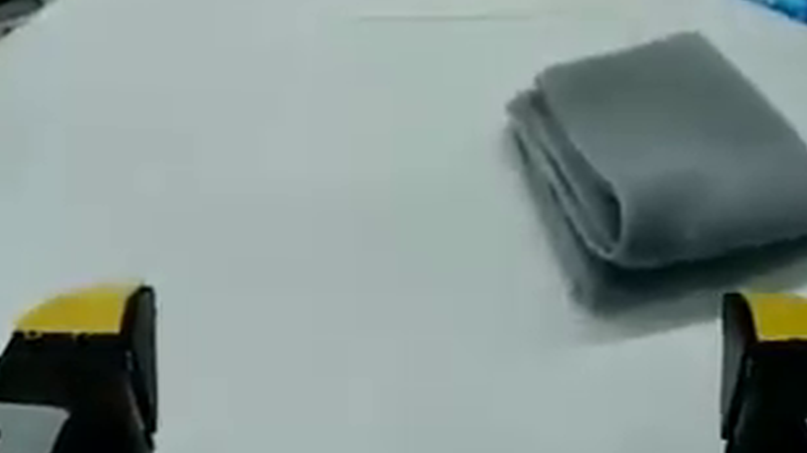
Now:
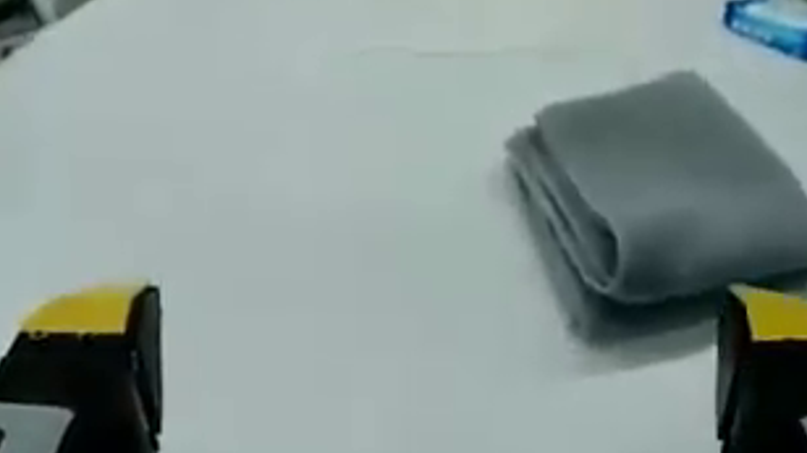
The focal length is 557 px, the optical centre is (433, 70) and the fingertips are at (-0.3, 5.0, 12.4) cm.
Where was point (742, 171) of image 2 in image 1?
[747, 132]
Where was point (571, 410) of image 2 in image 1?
[574, 384]
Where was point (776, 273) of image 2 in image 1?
[783, 239]
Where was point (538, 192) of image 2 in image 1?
[539, 156]
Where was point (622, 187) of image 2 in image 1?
[625, 148]
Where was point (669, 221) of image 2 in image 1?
[673, 183]
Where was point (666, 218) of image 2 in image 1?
[671, 180]
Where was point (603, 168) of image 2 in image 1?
[606, 130]
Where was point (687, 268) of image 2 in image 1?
[693, 232]
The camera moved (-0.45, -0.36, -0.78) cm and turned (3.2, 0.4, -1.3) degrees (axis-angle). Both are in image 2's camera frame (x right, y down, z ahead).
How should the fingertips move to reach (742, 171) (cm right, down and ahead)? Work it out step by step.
Same point in image 1: (747, 132)
Lens distortion: too large to triangulate
Depth by eye: about 30.7 cm
Right of the camera: about 19.4 cm
Down from the camera: about 6.3 cm
From the fingertips = (right, down, depth) - fingertips = (19.4, 6.3, 30.7) - (-0.3, 5.0, 12.4) = (19.7, 1.3, 18.3) cm
Would the fingertips close on that exact spot? no
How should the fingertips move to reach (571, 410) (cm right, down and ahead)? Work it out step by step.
Same point in image 1: (574, 384)
Lens distortion: too large to triangulate
Depth by eye: about 21.5 cm
Right of the camera: about 6.3 cm
Down from the camera: about 15.6 cm
From the fingertips = (right, down, depth) - fingertips = (6.3, 15.6, 21.5) - (-0.3, 5.0, 12.4) = (6.6, 10.6, 9.1) cm
Would the fingertips close on that exact spot? no
